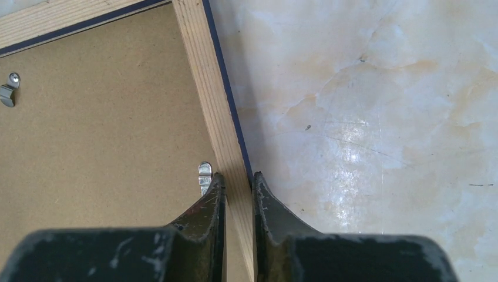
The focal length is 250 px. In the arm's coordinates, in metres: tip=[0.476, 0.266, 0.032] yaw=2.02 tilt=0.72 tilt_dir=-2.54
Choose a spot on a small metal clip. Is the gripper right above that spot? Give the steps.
Small metal clip: pixel (7, 88)
Spot straight below the gripper: (243, 174)
Error right in the image ≈ -0.147 m
Error up in the image ≈ 0.051 m
Image right, in the arm's axes = (cos(yaw), sin(yaw)) = (cos(2.02), sin(2.02)) = (-0.434, 0.901)
Image up, in the arm's axes = (-sin(yaw), cos(yaw)) = (-0.901, -0.434)
Move = error right × image right + error up × image up = -0.147 × (-0.434, 0.901) + 0.051 × (-0.901, -0.434) = (0.018, -0.155) m
Target = tip + move = (0.476, 0.266) + (0.018, -0.155) = (0.494, 0.111) m
Length of the move = √(0.018² + (-0.155)²) = 0.156 m
Lined up (within 0.02 m)? 0.156 ≥ 0.02, so no
